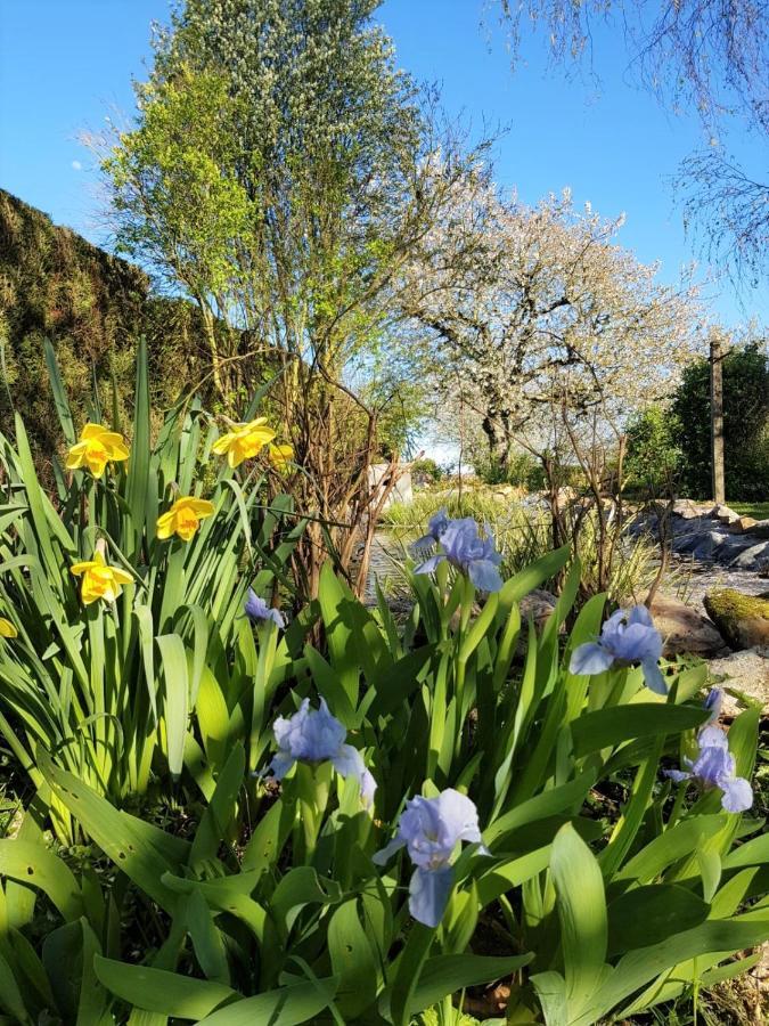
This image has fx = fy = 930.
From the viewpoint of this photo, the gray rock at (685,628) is 2.8 m away.
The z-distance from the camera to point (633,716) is 1.2 m.
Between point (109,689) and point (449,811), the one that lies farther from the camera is point (109,689).
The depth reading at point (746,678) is 2.3 m.
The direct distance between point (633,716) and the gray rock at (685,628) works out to 1.6 m.
